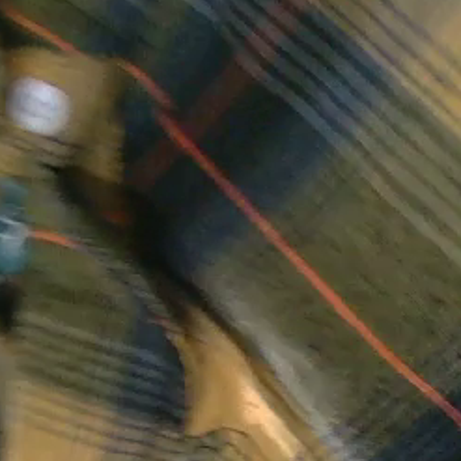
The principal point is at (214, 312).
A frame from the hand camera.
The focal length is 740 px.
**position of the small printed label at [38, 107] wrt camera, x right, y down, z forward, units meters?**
(-0.041, -0.048, 0.170)

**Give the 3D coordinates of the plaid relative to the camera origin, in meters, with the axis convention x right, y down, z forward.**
(0.039, -0.022, 0.144)

